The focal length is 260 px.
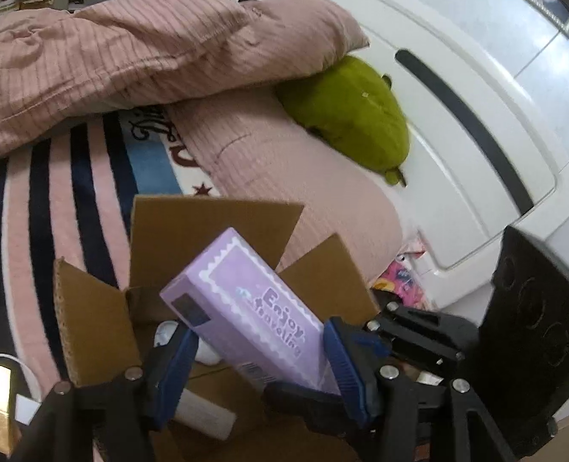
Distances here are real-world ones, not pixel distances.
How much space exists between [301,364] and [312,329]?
19 millimetres

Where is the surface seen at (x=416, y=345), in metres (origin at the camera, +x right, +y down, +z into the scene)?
(0.078, 0.064, 0.127)

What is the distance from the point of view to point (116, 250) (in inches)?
10.14

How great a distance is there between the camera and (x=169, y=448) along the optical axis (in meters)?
0.107

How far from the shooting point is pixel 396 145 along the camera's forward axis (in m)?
0.507

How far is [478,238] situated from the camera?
20.12 inches

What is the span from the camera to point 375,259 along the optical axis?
40.5cm

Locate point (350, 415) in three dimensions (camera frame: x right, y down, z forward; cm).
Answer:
(2.2, 5.6, 6.4)

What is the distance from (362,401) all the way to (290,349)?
0.042 metres

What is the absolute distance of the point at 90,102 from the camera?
9.29 inches

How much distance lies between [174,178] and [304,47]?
1.044ft

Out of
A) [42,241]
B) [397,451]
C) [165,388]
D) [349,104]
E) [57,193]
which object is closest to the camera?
[397,451]

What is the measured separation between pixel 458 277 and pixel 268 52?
644 millimetres

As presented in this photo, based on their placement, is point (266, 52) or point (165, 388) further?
point (266, 52)

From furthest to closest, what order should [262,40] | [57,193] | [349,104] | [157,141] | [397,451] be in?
[349,104]
[157,141]
[262,40]
[57,193]
[397,451]

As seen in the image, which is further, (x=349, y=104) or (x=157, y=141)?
(x=349, y=104)

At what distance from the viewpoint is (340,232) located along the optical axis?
0.367 metres

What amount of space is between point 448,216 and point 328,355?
60.1 cm

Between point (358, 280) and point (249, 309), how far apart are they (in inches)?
4.66

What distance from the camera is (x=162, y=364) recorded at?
0.072m

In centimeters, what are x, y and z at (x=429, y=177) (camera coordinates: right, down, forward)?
(36.4, -14.0, 57.1)

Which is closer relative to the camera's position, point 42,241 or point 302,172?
point 42,241

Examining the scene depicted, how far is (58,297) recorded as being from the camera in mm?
76
